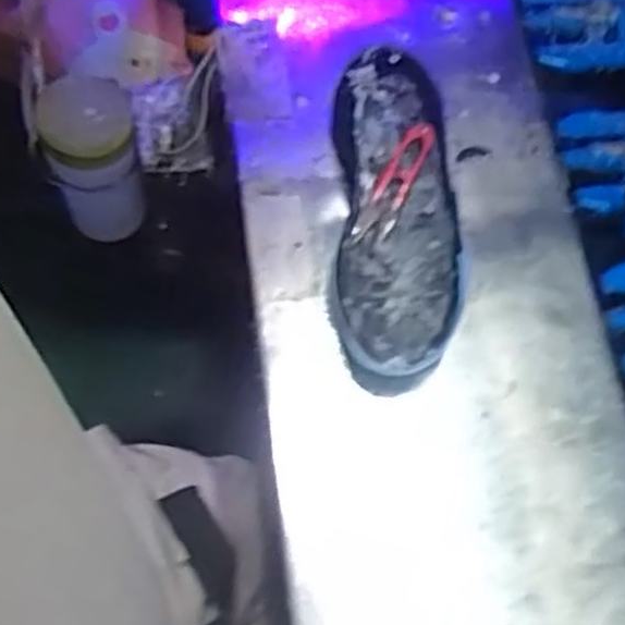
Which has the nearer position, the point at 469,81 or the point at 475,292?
the point at 475,292

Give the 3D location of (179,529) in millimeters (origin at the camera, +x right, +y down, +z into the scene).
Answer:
(-101, 165, 642)

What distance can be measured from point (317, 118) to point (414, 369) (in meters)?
0.22

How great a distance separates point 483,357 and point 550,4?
0.37 m

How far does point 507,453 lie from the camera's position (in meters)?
0.55

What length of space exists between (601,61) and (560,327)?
0.977ft

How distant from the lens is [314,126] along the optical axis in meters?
0.66

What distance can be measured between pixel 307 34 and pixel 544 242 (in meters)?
0.26

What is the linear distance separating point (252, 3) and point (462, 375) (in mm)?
351

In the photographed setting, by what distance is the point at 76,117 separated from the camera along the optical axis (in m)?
0.69

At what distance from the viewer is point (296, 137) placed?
65.5cm

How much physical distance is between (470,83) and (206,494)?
0.39m

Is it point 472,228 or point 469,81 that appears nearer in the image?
point 472,228

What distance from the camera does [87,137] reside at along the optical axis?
2.272 ft

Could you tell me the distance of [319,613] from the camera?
1.683ft

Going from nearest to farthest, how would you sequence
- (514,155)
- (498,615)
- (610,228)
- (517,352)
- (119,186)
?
(498,615) → (517,352) → (514,155) → (119,186) → (610,228)

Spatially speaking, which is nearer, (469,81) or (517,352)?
(517,352)

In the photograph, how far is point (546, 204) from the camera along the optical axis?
2.097 feet

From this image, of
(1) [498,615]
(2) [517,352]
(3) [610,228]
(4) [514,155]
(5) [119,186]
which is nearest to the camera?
(1) [498,615]

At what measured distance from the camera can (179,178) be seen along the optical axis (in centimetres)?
71.4

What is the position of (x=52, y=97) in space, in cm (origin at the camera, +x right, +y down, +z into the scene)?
(-20.2, -16.7, 68.9)

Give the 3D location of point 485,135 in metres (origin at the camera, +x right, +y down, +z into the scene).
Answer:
(0.134, -0.136, 0.668)

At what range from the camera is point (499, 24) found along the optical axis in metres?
0.72
